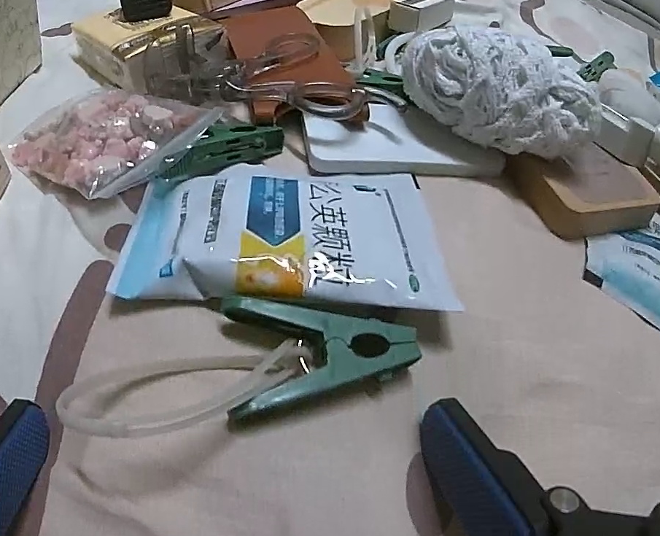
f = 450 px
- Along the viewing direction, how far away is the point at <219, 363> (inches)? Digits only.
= 4
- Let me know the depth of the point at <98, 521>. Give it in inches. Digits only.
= 3
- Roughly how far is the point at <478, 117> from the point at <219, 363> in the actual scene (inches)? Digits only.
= 5
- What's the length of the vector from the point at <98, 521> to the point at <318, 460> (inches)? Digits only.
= 2
